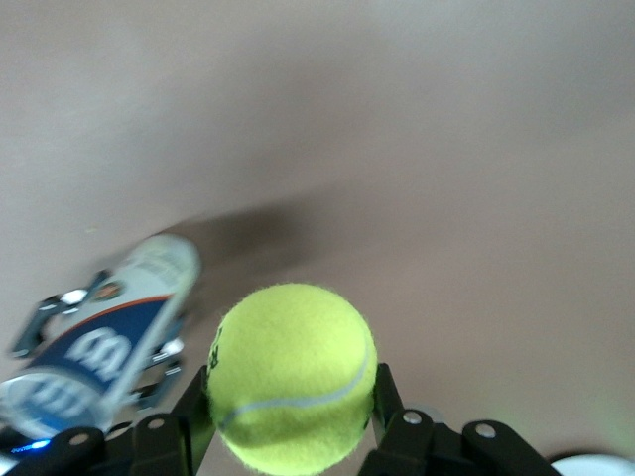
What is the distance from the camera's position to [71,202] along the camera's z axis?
0.44 metres

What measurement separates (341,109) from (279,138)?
0.221 feet

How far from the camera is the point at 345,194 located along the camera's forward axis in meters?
0.40

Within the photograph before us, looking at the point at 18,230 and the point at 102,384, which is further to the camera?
the point at 18,230

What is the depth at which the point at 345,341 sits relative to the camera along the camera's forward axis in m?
0.14

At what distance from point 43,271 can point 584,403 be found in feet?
2.48

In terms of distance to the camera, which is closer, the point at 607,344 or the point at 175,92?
the point at 175,92

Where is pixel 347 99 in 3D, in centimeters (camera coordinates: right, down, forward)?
(2.5, -12.8, 35.0)

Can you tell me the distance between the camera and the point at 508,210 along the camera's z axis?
390 millimetres

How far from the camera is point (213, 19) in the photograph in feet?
1.07

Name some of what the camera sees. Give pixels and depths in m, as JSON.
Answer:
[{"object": "ball", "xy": [290, 375], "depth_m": 0.126}]

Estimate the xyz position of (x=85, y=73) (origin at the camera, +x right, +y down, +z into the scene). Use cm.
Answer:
(-22.4, -15.8, 36.3)

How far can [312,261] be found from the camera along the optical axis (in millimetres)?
450

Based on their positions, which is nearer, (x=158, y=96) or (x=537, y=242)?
(x=158, y=96)

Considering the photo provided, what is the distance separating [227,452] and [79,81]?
0.57 meters

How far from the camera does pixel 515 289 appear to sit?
1.444ft

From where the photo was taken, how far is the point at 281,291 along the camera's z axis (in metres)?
0.15

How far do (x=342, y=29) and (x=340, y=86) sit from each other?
0.05 m
